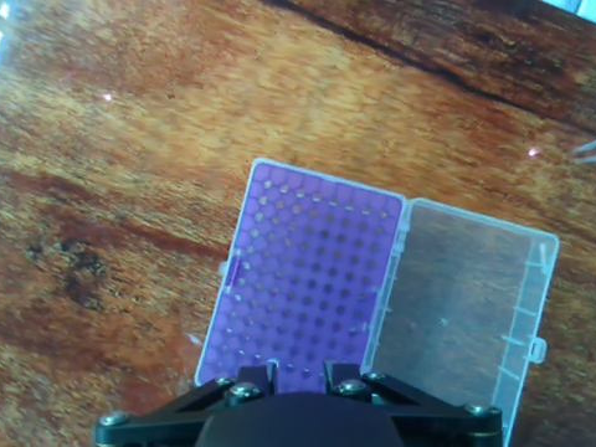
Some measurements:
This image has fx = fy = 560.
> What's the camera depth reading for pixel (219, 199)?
34.0 centimetres.
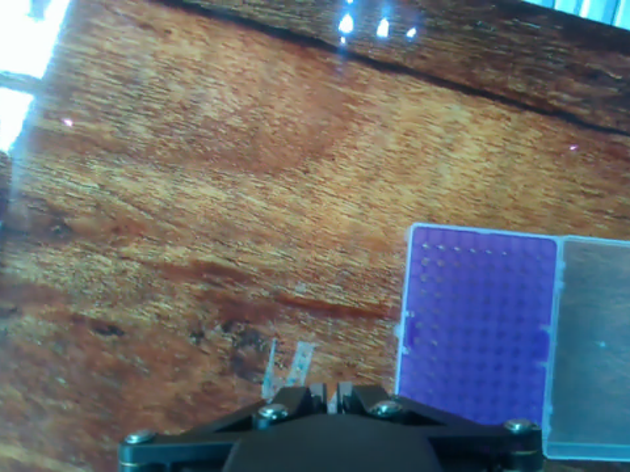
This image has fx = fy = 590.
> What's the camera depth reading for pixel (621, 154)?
36.6 centimetres.
